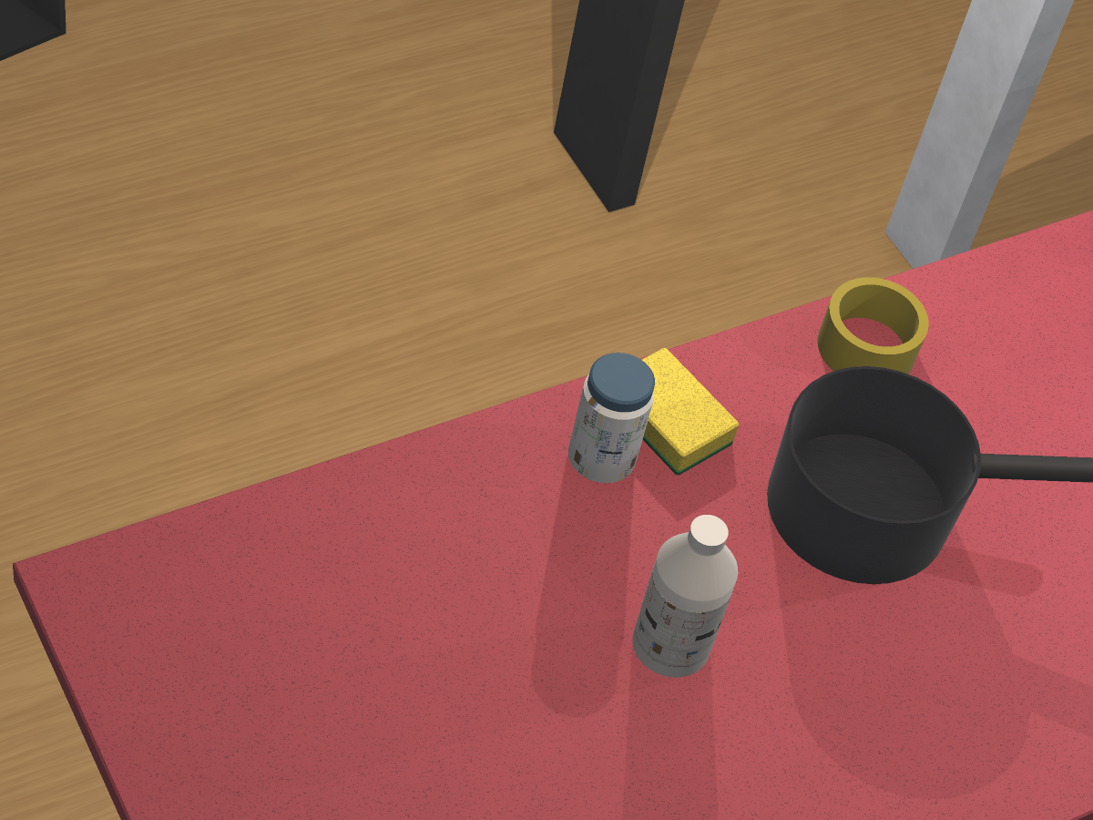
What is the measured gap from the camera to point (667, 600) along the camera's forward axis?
1.808 m

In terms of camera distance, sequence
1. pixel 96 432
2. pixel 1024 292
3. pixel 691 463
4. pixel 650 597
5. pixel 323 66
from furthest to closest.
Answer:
pixel 323 66 > pixel 96 432 > pixel 1024 292 > pixel 691 463 > pixel 650 597

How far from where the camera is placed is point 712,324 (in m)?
3.397

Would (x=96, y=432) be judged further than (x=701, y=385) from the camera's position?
Yes

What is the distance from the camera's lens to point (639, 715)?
185.4 cm

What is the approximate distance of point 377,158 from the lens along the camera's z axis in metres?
3.515

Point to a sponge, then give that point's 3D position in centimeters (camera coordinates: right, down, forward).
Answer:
(684, 416), at (12.3, 0.6, 201.6)

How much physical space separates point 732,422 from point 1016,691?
0.341 metres

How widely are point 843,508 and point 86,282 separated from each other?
1.679m

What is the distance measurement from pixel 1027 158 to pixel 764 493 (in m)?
1.870

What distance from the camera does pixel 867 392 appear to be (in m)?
2.020

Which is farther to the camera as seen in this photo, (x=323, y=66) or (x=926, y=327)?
(x=323, y=66)

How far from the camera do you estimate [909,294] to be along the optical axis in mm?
2124

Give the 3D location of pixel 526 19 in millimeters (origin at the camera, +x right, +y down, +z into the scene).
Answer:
(-33, -649, 3761)

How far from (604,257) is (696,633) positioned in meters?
1.673

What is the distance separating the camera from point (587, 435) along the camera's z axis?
195.1cm

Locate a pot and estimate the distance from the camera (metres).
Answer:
(883,472), 2.044 metres

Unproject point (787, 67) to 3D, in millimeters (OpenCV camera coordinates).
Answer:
(402, -571, 3776)

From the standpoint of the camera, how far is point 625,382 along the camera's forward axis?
1.919m
